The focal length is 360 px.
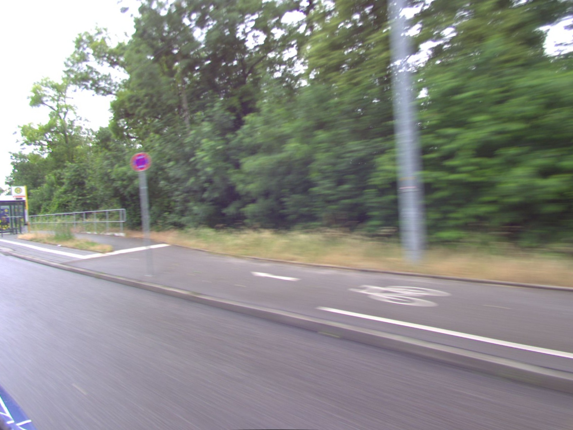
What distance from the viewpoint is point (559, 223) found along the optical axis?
7.82 meters

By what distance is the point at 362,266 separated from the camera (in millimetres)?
7731

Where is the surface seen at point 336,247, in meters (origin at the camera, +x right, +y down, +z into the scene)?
(1.25, 0.79, 8.98)

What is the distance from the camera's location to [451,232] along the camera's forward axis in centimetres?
805

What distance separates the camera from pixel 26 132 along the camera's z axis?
42472mm

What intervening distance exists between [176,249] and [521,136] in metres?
10.9

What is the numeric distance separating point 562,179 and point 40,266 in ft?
47.0

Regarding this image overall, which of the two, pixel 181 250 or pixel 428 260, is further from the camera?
pixel 181 250

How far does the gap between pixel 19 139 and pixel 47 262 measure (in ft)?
126

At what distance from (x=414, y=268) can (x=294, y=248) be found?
3469mm

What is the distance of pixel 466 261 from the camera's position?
267 inches

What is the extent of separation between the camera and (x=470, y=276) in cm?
645

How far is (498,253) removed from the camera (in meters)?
6.64

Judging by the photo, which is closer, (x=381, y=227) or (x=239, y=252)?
(x=381, y=227)

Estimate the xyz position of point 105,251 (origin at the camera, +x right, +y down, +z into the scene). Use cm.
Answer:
(-682, 133, 1333)

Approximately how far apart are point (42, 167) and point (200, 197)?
4648 cm

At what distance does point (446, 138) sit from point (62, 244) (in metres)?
16.8

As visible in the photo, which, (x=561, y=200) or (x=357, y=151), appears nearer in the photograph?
(x=561, y=200)

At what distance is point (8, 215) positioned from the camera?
1103 inches

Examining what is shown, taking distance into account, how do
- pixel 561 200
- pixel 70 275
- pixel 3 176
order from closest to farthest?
pixel 561 200 → pixel 70 275 → pixel 3 176

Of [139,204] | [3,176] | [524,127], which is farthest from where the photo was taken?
[3,176]

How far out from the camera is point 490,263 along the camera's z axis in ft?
21.7

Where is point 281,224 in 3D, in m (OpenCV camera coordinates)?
(-0.22, 0.36, 14.42)
